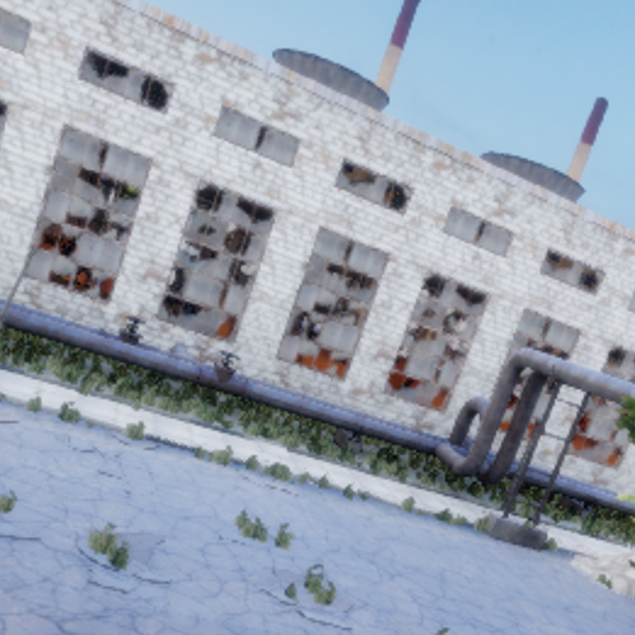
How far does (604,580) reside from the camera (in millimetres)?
19887

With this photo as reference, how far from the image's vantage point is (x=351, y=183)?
1736 inches

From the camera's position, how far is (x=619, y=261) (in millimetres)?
32093

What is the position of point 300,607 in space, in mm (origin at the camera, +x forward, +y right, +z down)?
(12316, -270, 4794)

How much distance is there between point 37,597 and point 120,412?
444 inches

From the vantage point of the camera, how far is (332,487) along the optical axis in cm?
2048

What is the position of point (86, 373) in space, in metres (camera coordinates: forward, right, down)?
(24.55, -6.98, 1.87)

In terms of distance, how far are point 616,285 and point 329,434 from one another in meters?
14.7

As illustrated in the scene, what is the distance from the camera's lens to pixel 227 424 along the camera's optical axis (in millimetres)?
23583

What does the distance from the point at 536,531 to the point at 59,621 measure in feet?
50.0

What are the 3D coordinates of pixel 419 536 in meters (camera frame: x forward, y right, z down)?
(18.81, 2.59, 5.53)

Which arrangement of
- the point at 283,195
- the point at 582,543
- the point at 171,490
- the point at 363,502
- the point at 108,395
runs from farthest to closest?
the point at 283,195, the point at 582,543, the point at 108,395, the point at 363,502, the point at 171,490

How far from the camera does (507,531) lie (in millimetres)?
21075

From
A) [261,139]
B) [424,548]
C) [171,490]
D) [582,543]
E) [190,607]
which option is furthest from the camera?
[261,139]

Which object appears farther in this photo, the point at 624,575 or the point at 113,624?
the point at 624,575

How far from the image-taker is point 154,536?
1281 centimetres

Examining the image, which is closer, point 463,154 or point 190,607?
point 190,607

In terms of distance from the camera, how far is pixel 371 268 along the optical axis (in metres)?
49.0

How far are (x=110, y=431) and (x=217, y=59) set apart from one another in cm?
1481

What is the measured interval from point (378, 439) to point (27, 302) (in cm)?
1276

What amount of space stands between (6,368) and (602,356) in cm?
2317

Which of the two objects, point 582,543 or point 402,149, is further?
point 402,149

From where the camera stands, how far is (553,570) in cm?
1980
